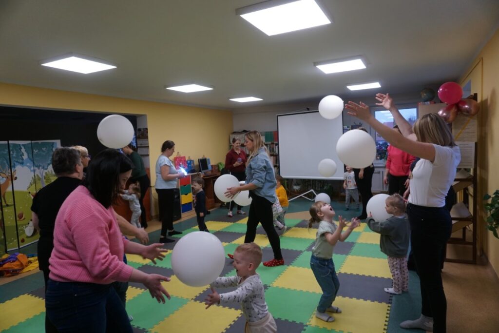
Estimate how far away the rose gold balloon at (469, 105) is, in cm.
362.3
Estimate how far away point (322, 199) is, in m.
5.328
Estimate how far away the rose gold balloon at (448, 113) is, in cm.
371.1
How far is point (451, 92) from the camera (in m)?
3.607
